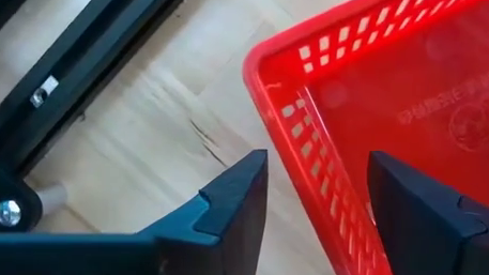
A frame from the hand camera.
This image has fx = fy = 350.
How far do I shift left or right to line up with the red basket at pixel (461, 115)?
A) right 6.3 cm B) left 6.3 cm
A
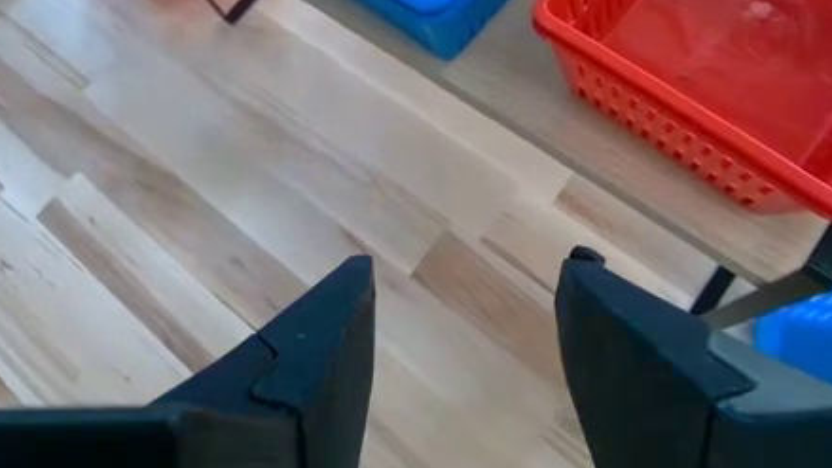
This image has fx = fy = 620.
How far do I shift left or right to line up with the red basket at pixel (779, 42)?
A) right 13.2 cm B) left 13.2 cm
A
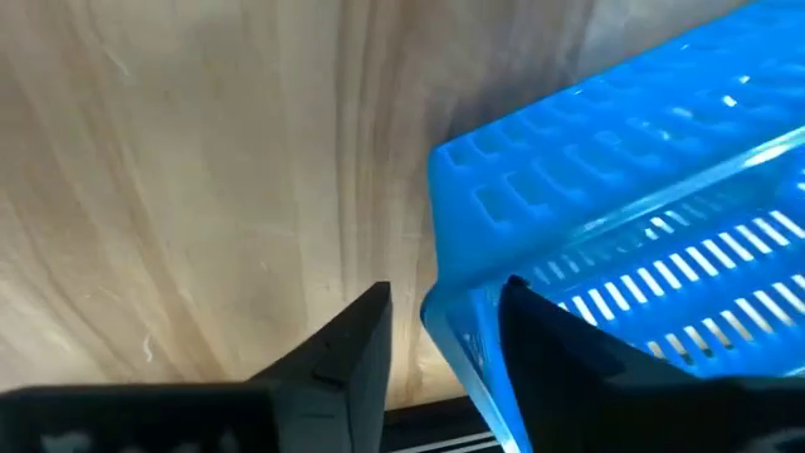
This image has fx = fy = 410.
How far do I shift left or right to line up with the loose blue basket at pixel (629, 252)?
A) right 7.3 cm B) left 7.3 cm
A
